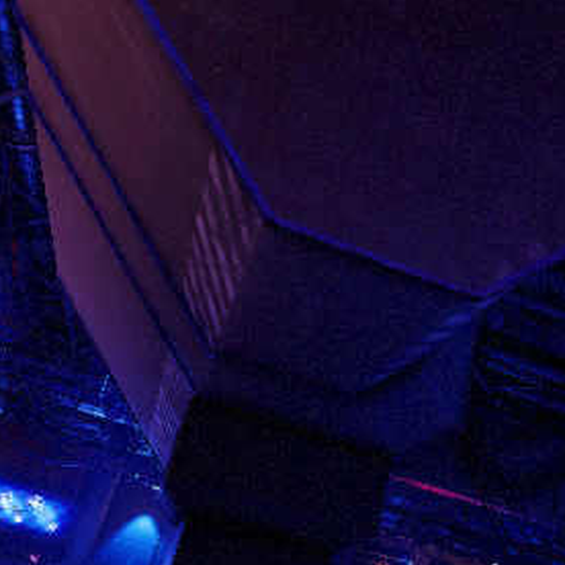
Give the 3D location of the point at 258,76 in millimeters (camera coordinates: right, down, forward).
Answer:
(-165, -1481, 5338)

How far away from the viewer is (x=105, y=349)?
44.2ft

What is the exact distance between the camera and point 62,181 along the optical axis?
34.3ft

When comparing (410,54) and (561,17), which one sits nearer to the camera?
(410,54)

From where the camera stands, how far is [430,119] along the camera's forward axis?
562cm

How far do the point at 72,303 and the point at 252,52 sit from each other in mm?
10418

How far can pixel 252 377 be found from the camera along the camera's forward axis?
7.66 meters

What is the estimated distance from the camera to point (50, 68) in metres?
8.38

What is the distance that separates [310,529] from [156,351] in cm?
342

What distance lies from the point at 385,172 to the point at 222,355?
9.84 feet

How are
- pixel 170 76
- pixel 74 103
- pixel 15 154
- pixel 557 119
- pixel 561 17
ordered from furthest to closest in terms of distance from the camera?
pixel 15 154, pixel 74 103, pixel 561 17, pixel 557 119, pixel 170 76

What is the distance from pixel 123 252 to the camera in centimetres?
900

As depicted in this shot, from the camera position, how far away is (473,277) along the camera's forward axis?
16.6ft

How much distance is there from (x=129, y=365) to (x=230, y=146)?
25.4 feet

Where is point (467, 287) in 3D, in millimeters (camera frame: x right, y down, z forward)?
(1409, 72, 4997)

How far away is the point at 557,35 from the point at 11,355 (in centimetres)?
2323

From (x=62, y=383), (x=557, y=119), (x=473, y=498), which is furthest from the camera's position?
(x=62, y=383)

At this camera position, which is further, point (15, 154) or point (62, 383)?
point (62, 383)

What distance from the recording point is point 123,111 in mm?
6805

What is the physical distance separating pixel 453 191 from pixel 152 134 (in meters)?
2.78

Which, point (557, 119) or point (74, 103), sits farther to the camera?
point (74, 103)

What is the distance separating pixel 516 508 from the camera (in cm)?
1322

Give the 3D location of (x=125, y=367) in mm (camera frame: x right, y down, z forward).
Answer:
(-2936, 1677, 12359)
